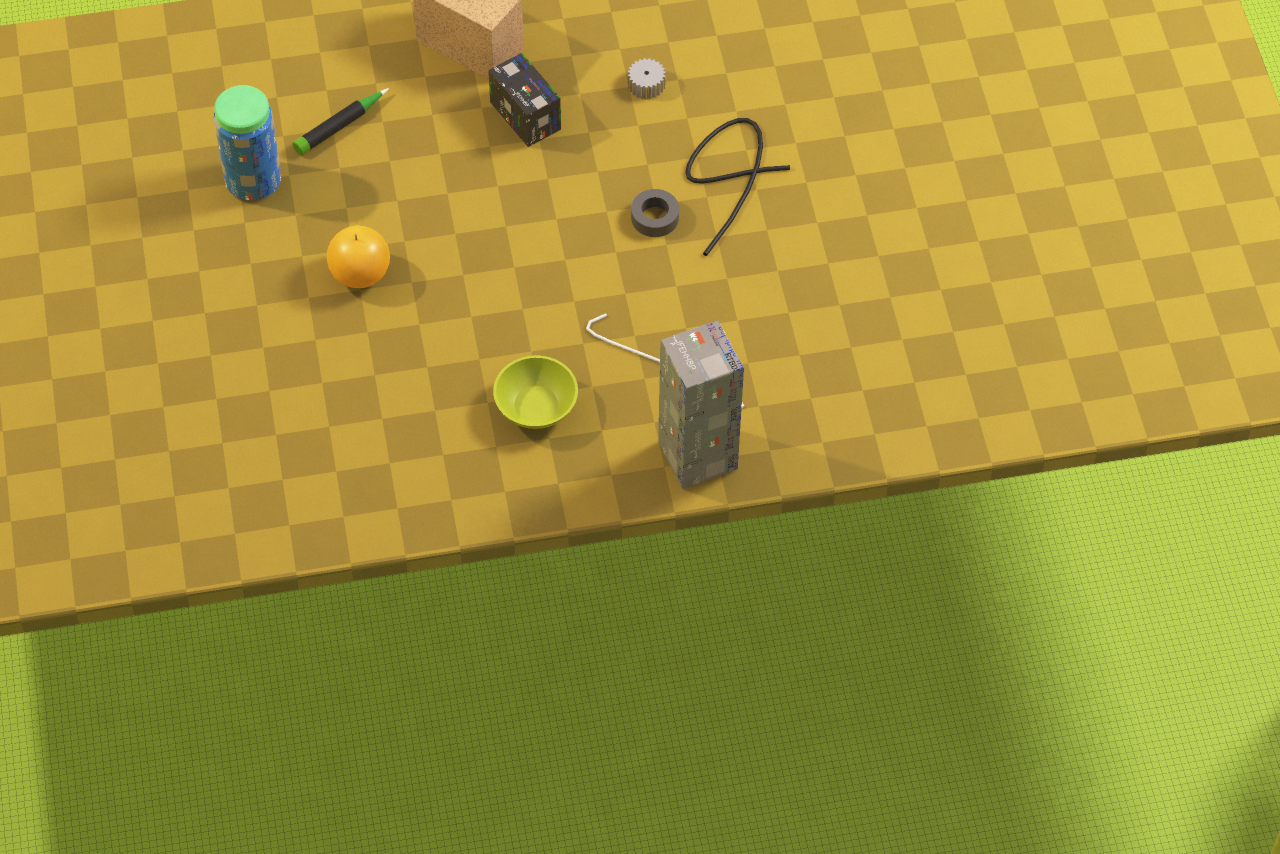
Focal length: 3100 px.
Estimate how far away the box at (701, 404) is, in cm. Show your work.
True size ≈ 9.3 cm
Edges: (659, 403), (741, 405)
Apparent size = √((741 − 659)² + (405 − 403)²) = 82 px
Distance = focal length × true size / apparent size = 3100 × 9.3 / 82 = 351.6 cm
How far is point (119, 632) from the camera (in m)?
4.168
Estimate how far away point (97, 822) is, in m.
4.016
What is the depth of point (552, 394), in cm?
349.5
